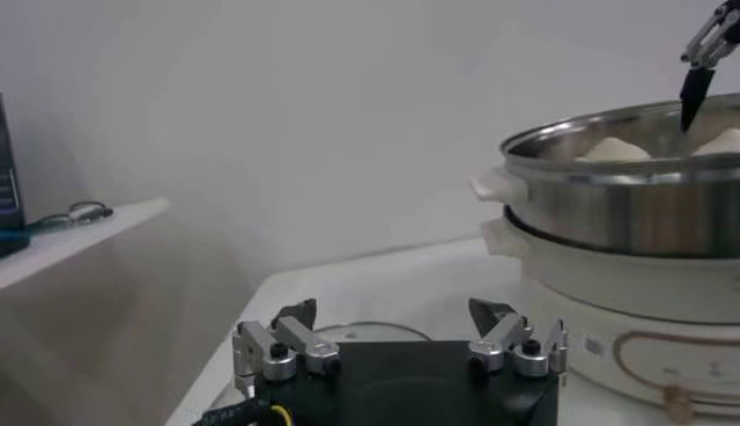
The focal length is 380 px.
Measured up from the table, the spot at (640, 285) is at 12.3 cm.
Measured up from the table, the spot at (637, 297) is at 11.2 cm.
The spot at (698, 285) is 12.8 cm above the table.
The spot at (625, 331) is 7.9 cm above the table.
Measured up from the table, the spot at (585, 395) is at 0.0 cm.
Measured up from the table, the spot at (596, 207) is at 18.6 cm.
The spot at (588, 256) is 14.3 cm above the table.
